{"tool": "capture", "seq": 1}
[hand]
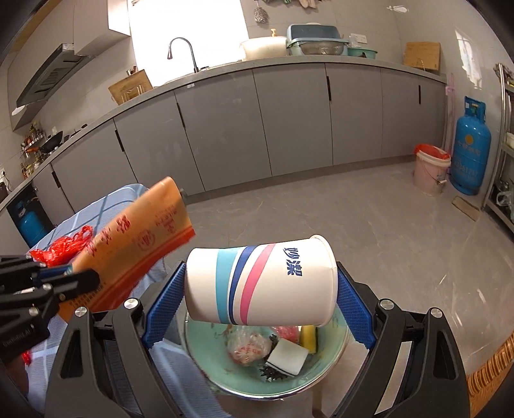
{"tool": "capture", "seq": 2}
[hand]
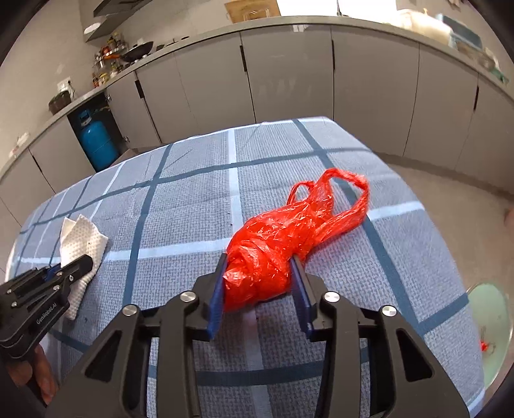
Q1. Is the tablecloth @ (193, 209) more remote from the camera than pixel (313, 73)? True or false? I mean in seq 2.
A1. False.

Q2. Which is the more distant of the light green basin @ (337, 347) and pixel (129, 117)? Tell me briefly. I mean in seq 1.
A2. Pixel (129, 117), by depth.

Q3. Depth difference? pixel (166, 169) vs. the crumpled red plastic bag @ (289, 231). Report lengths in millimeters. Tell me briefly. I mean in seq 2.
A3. Roughly 127 mm.

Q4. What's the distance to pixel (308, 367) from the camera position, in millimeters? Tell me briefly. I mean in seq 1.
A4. I'd say 246 mm.

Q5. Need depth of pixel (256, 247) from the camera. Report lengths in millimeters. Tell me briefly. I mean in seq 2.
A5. 109 mm.

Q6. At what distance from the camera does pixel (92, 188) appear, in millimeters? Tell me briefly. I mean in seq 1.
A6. Roughly 1073 mm from the viewpoint.

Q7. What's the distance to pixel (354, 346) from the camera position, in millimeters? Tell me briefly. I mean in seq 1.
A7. Around 444 mm.

